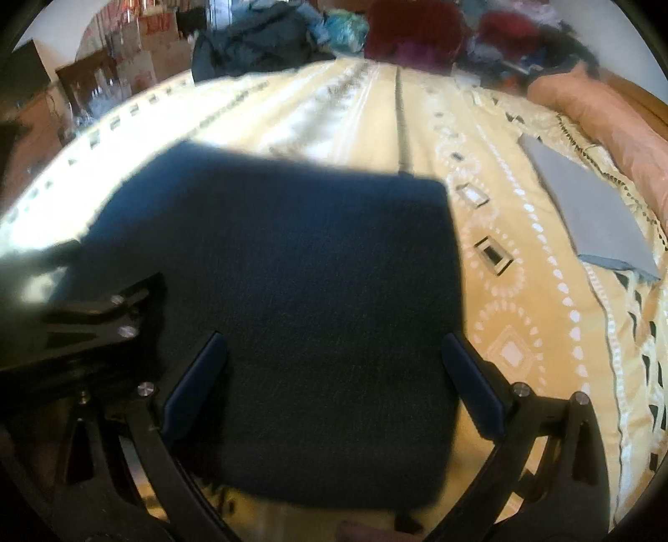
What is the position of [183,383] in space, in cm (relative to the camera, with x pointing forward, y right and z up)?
(6.9, -5.0, -4.0)

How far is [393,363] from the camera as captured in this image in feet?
0.36

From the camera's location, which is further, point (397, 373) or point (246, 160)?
point (246, 160)

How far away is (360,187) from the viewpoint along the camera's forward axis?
0.598 ft

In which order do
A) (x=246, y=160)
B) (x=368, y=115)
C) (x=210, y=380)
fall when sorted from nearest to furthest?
(x=210, y=380) < (x=246, y=160) < (x=368, y=115)

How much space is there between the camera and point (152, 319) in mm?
116

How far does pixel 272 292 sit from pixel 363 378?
0.06 metres

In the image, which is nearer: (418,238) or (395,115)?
(418,238)

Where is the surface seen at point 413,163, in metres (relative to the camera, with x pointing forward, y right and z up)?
(0.286, 0.101, 0.123)

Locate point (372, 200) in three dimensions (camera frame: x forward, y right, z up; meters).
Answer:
(0.174, 0.029, 0.044)

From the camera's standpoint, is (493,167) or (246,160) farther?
(493,167)

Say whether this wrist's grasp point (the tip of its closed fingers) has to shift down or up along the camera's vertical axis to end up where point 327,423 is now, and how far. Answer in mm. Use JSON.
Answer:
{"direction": "down", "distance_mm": 32}

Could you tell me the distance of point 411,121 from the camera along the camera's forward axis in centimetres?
38.1

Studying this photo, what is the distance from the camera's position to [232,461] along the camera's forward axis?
3.09 inches

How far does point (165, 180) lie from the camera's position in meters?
0.19

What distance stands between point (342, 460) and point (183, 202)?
0.20 meters

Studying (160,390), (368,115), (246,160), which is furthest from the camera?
(368,115)

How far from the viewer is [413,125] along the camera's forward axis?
36.9 cm

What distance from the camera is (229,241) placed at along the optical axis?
15.0 cm

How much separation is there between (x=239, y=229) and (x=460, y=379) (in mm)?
147

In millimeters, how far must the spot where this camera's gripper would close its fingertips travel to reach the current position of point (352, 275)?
33

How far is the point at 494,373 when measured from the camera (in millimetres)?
73

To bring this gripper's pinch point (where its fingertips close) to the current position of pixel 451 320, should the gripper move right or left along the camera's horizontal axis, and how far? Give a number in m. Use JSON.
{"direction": "right", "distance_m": 0.063}

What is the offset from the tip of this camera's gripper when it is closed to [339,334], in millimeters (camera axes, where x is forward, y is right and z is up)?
(-10, 3, 3)

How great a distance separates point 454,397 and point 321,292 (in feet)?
0.28

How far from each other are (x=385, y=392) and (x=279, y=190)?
147 mm

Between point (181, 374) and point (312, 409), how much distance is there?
5.6 centimetres
